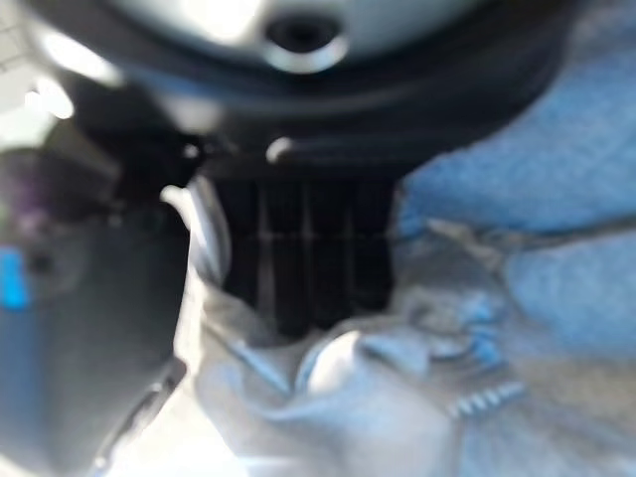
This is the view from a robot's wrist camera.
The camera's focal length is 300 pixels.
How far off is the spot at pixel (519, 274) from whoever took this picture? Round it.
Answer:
Its depth is about 0.09 m.
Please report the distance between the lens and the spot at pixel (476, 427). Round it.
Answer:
I'd say 0.08 m.
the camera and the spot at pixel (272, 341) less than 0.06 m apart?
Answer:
nope
